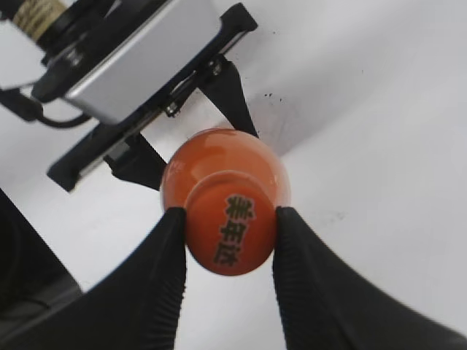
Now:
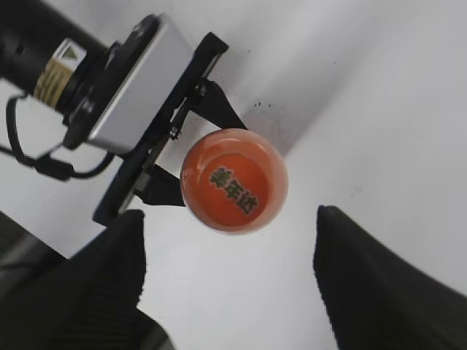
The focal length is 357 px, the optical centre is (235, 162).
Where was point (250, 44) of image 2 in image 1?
[280, 26]
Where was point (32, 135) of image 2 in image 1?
[3, 49]
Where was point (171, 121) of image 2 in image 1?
[171, 93]
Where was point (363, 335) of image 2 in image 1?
on the gripper
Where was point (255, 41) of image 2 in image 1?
[286, 24]
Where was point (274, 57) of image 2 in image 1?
[301, 49]
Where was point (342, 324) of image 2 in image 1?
on the gripper
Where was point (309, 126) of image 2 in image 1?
[314, 135]
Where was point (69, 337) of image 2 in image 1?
on the gripper
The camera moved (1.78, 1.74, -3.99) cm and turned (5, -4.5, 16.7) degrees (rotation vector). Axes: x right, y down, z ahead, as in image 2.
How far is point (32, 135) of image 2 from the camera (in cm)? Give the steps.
Match in image 1: (3, 49)
Lens distortion: small
Without the rotation = (3, 49) rotated by (-5, 4.5, -16.7) degrees = (27, 149)
Parallax in y = 149 − 135 = 14 px
Pixels from centre = 149 − 162 = -13 px
Depth = (focal length × move down − pixels from centre × move ahead) / parallax = (357 × 1.74 − (-13) × (-3.99)) / 14 = (621.18 − 51.87) / 14 = 569.31 / 14 = 40.7 cm
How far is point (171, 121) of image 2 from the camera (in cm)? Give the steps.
Match in image 1: (171, 93)
Lens distortion: small
Without the rotation = (171, 93) rotated by (-5, 4.5, -16.7) degrees = (188, 142)
Parallax in y = 142 − 121 = 21 px
Pixels from centre = 142 − 162 = -20 px
Depth = (focal length × move down − pixels from centre × move ahead) / parallax = (357 × 1.74 − (-20) × (-3.99)) / 21 = (621.18 − 79.8) / 21 = 541.38 / 21 = 25.8 cm
